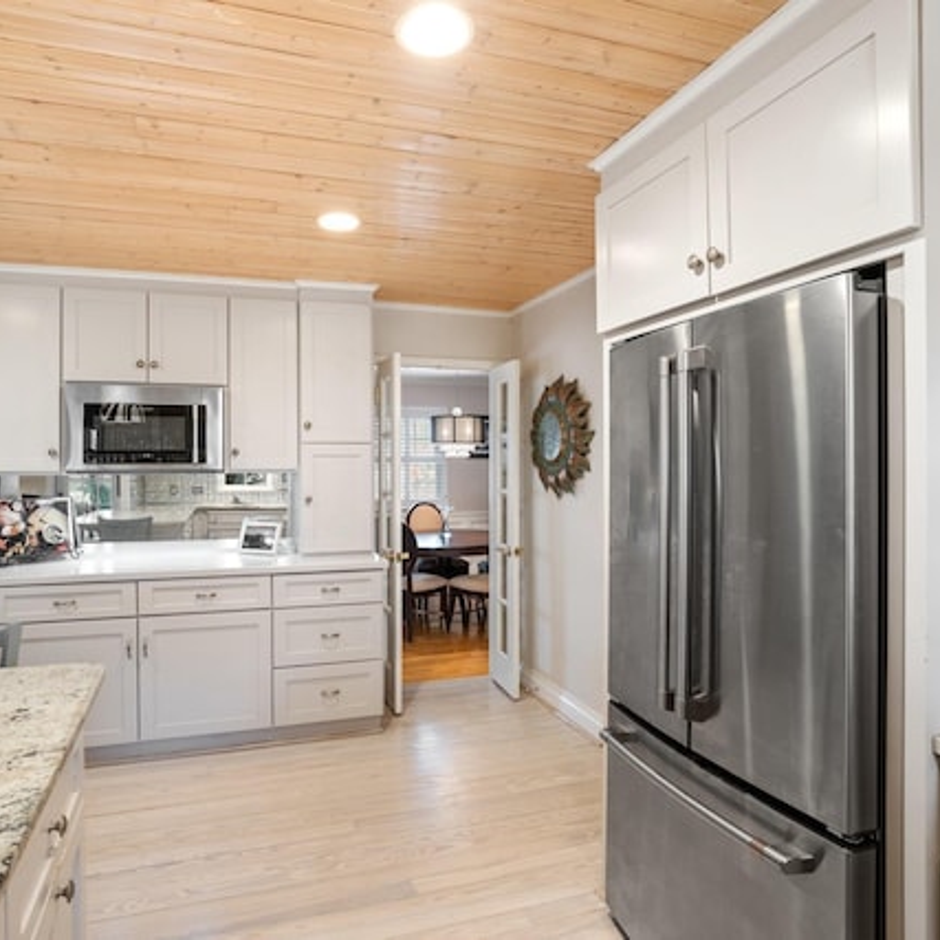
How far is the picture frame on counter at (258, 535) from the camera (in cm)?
363.7
